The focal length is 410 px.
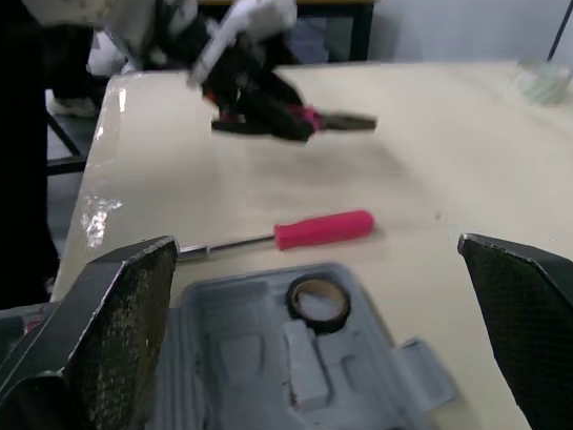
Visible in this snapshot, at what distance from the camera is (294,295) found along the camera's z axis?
283 mm

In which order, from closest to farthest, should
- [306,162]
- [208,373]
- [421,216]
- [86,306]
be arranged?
[86,306]
[208,373]
[421,216]
[306,162]

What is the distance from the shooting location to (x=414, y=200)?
39.8 cm

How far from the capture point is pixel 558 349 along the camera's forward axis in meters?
0.067

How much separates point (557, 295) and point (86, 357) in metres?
0.074

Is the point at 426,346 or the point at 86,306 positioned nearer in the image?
the point at 86,306

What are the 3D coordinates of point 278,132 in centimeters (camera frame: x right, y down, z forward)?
(-0.8, -7.4, 37.4)

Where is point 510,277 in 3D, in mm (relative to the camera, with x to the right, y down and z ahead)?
(44, 12, 81)

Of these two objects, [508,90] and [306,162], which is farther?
[508,90]

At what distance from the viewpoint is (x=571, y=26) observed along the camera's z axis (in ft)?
2.507

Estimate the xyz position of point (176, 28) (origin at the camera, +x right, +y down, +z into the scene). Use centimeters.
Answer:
(-9.1, -15.3, 34.1)

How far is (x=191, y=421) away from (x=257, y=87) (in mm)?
266

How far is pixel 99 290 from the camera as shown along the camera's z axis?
0.065 m

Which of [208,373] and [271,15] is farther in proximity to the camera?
[271,15]

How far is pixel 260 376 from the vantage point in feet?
0.793

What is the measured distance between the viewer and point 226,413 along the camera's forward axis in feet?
0.734

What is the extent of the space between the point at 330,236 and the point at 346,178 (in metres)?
0.103

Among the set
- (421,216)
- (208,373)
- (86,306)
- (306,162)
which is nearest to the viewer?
(86,306)

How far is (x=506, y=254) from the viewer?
0.082 m

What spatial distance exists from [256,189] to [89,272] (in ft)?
1.100

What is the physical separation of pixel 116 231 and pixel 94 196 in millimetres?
70

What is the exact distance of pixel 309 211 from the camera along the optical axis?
1.245ft

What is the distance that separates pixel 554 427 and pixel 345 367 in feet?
0.616
